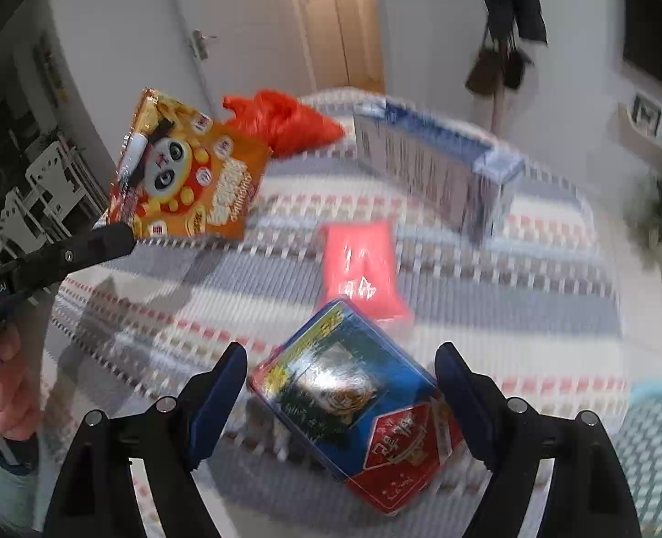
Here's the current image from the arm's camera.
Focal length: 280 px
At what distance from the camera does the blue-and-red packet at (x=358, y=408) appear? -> Around 102 mm.
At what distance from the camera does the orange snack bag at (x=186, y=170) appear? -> Around 144 mm.
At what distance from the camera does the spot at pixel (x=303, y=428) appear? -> Around 102 mm.
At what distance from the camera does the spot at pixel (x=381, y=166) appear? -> Around 210 mm.
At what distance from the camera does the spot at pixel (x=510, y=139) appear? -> Around 1221 mm.
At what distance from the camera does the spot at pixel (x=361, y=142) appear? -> Around 211 mm.
